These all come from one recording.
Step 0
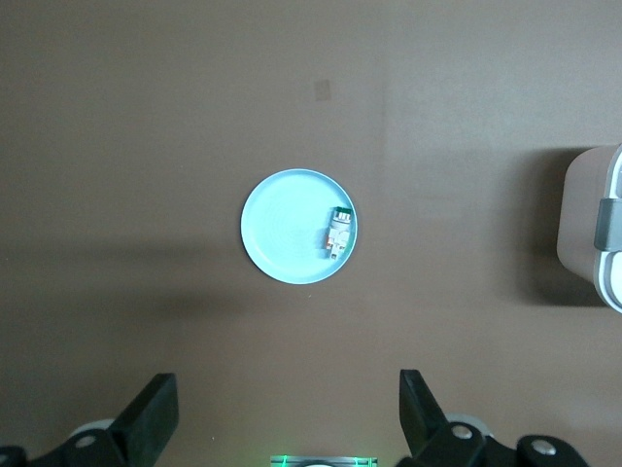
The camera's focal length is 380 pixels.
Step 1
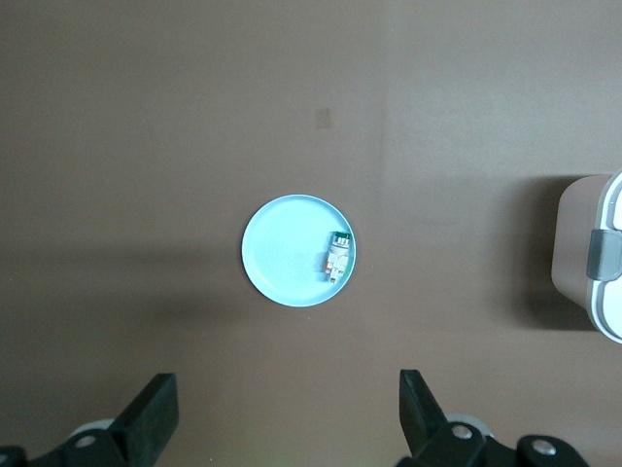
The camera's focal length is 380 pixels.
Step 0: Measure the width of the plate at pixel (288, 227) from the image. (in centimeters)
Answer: 18.6
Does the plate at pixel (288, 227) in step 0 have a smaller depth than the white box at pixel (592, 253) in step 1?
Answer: no
